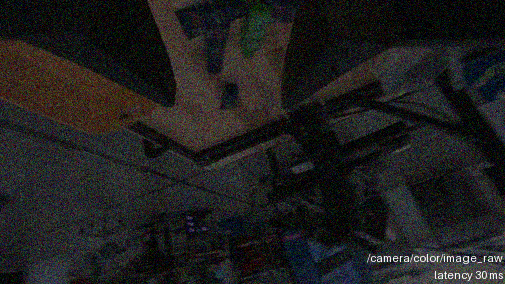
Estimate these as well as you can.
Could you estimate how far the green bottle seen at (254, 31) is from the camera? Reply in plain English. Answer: The depth of the green bottle seen at (254, 31) is 0.41m.
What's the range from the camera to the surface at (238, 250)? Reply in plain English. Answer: The depth of the surface at (238, 250) is 5.66m.
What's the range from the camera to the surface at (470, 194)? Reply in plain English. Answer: From the lens, the surface at (470, 194) is about 4.94m away.
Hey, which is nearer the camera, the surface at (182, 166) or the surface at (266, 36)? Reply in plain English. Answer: The nearer to the camera, of the surface at (182, 166) and the surface at (266, 36), is the surface at (266, 36).
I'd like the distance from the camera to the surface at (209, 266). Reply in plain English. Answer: The distance between the camera and the surface at (209, 266) comes out to 5.37m.
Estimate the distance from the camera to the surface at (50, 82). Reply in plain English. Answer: From the lens, the surface at (50, 82) is about 0.39m away.
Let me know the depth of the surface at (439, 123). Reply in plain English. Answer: The distance between the camera and the surface at (439, 123) comes out to 0.63m.
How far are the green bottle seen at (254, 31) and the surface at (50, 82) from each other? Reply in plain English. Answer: The surface at (50, 82) lies at a distance from the green bottle seen at (254, 31) of about 0.33m.
